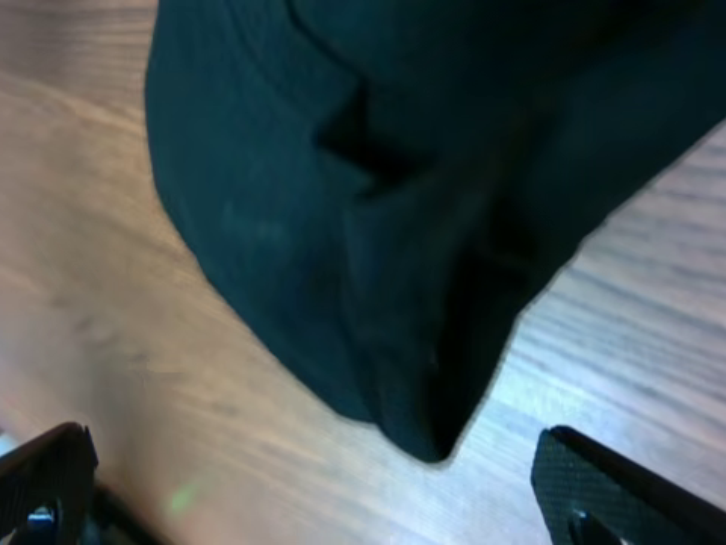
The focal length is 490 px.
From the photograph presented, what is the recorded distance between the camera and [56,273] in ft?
1.12

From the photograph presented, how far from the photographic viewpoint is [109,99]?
0.826ft

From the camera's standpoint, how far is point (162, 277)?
285mm

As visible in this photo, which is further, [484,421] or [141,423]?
[141,423]

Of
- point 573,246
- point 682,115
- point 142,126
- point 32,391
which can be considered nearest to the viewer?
point 682,115

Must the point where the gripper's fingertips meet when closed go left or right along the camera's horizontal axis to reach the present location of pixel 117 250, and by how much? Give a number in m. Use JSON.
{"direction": "left", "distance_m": 0.146}

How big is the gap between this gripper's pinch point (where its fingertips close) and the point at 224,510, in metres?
0.30

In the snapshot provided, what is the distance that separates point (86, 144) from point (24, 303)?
0.19 m

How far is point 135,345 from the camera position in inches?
12.81

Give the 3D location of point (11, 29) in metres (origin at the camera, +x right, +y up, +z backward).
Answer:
(-0.210, 0.145, -0.270)

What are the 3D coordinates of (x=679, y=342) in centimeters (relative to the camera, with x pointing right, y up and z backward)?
(10.3, -2.3, -17.0)

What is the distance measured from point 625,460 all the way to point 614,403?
0.12 meters

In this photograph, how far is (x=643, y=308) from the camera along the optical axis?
171 mm

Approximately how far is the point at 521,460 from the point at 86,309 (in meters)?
0.30

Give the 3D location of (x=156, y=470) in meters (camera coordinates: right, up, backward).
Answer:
(-0.164, -0.157, -0.374)

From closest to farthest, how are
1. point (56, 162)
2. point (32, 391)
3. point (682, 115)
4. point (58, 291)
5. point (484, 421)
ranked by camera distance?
point (682, 115)
point (484, 421)
point (56, 162)
point (58, 291)
point (32, 391)

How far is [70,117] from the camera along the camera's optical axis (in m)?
0.27

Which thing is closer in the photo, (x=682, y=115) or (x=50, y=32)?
(x=682, y=115)

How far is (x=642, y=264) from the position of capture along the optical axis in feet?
0.55

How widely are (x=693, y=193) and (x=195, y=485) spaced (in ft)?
1.14

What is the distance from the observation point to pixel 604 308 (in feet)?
0.58

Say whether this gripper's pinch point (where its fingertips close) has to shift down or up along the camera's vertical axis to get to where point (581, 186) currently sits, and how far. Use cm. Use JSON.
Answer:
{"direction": "up", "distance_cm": 6.1}

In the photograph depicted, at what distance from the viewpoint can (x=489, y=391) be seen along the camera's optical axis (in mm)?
209

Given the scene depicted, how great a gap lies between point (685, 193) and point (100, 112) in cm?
27.1

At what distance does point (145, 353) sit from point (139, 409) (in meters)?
0.06

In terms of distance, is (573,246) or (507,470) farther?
(507,470)

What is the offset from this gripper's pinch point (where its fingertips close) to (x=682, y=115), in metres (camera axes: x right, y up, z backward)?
(0.100, 0.079, -0.053)
